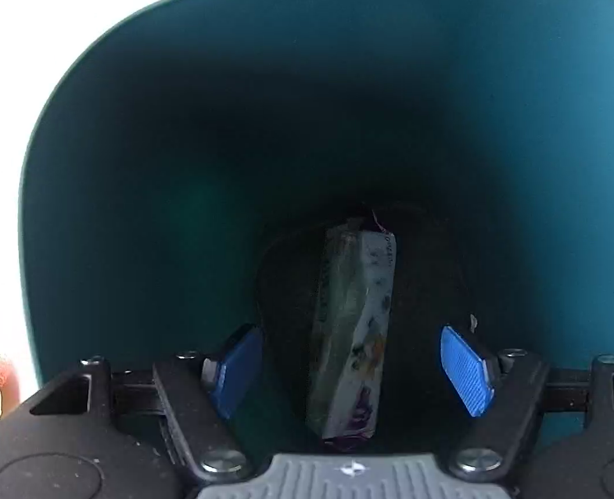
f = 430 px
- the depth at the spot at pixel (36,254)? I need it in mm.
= 111
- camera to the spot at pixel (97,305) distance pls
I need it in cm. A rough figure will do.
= 14
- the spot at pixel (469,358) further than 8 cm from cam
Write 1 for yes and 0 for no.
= 1
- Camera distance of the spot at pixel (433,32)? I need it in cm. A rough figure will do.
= 15
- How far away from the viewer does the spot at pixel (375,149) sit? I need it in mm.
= 259
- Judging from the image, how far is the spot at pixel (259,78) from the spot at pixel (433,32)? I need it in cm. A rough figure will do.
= 7
